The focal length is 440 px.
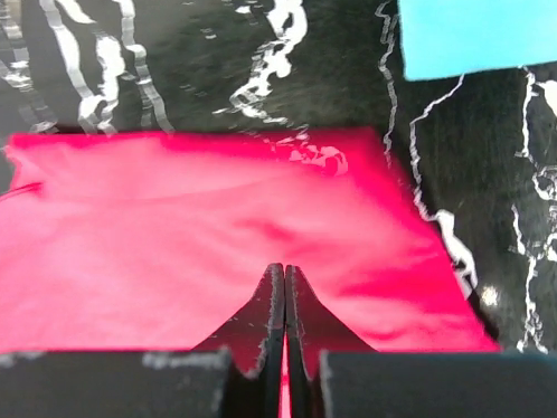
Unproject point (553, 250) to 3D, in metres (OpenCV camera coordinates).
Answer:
(0.131, 0.020, 0.204)

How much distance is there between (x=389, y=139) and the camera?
0.211m

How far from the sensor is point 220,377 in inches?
1.61

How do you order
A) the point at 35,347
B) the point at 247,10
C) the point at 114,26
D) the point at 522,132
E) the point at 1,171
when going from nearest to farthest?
the point at 522,132 → the point at 247,10 → the point at 114,26 → the point at 1,171 → the point at 35,347

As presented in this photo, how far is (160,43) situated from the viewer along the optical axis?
9.17 inches

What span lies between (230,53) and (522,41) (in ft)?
0.431

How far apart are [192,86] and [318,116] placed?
2.77 inches

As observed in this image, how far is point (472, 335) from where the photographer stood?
0.223 metres

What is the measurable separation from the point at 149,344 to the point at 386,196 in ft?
0.705

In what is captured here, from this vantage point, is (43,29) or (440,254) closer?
(440,254)

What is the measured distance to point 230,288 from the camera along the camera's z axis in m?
0.279

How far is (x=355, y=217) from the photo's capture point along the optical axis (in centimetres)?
22.4

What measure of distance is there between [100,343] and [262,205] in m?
0.202

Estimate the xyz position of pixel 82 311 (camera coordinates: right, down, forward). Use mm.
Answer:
(-152, 80, 341)

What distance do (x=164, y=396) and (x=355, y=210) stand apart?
0.632 ft

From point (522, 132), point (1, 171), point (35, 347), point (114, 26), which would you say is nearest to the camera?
point (522, 132)

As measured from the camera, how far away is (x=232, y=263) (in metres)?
0.268

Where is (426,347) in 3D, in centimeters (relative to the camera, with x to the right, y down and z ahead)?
(8.0, 7.4, 23.1)

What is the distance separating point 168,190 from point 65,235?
0.101m

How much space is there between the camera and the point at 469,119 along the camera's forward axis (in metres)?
0.195

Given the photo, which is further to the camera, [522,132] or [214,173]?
[214,173]

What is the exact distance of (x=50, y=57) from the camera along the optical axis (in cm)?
26.1
